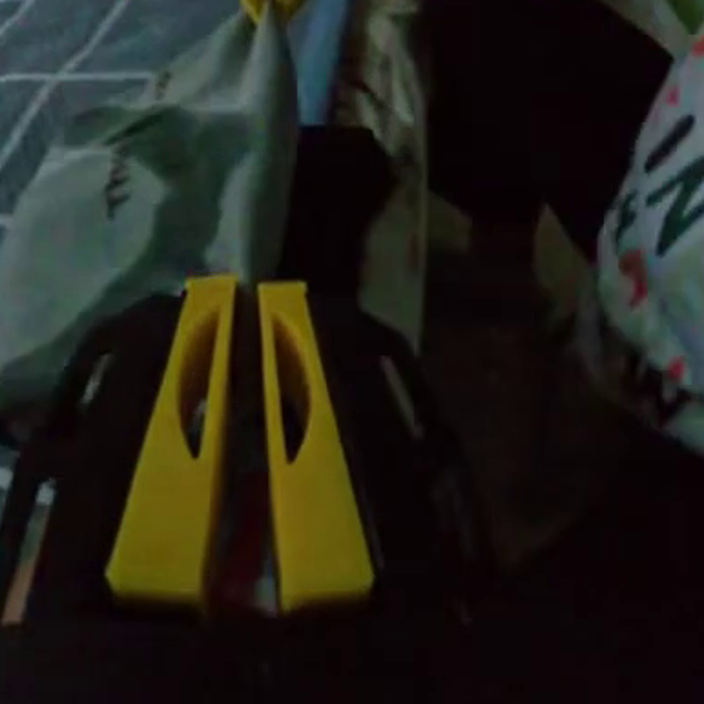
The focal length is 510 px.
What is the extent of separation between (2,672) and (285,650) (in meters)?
0.03

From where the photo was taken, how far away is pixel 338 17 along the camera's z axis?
20.17 inches

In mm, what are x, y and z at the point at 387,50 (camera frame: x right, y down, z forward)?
(52, -334, 515)

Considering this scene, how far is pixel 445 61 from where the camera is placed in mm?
490

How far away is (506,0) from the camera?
445 mm

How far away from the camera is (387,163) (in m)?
0.42

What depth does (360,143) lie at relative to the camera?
41.4 centimetres

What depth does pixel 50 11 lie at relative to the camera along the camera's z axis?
52.2cm

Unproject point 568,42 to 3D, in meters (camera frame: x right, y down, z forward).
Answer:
(0.233, -0.298, 0.441)

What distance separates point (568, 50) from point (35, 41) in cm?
64.5

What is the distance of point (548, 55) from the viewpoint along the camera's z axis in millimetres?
446

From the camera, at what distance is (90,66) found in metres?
0.47

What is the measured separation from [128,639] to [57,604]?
0.01m

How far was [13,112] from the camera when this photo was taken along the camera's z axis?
43.7 centimetres

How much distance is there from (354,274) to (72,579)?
0.33 m

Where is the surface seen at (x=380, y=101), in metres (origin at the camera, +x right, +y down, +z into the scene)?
(0.036, -0.248, 0.477)
